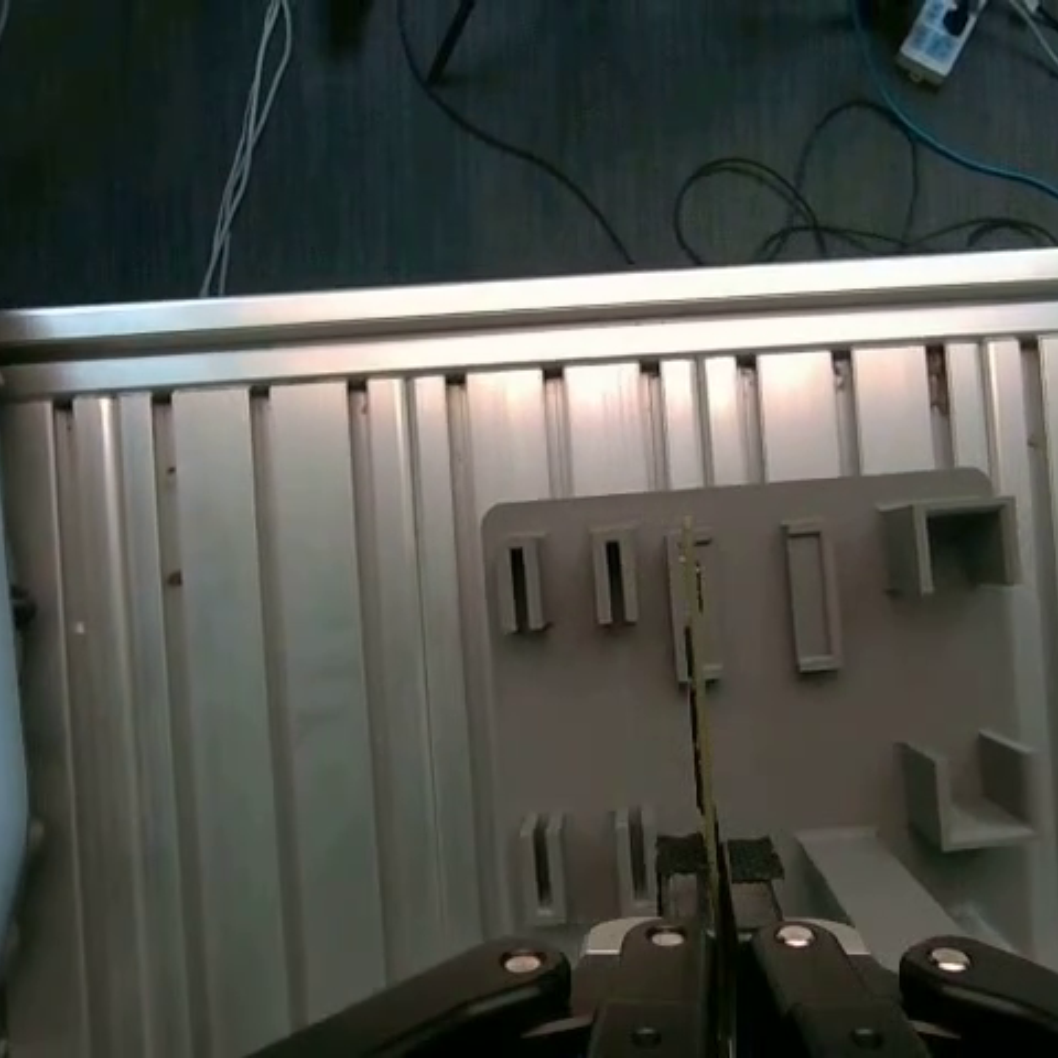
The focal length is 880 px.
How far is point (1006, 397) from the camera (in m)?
0.364
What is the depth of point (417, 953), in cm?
34.8
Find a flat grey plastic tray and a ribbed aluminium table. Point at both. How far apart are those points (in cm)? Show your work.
Flat grey plastic tray: pixel (838, 752), depth ≈ 35.0 cm
Ribbed aluminium table: pixel (289, 664), depth ≈ 35.1 cm
Offset in the image plane ≈ 22.4 cm
Depth offset = 35.1 − 35.0 = 0.1 cm
Total distance = √(offset in the image plane² + depth offset²) = √(22.4² + 0.1²) = 22.4 cm
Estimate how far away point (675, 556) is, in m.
0.342
